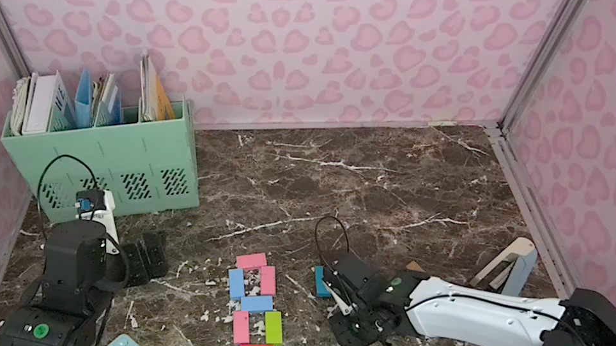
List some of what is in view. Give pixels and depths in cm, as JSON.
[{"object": "green block", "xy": [273, 321], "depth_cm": 90.3}, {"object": "dark brown block", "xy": [340, 257], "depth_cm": 72.4}, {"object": "mint green file organizer", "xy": [149, 165], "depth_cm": 95.4}]
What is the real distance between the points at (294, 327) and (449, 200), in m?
0.47
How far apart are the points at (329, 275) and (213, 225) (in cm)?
38.5
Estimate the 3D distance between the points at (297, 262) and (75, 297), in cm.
54.1
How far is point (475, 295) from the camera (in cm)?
55.9
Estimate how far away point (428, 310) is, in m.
0.59
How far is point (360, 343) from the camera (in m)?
0.79
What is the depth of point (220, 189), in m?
1.11
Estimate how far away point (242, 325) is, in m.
0.89
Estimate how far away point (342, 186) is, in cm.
111.6
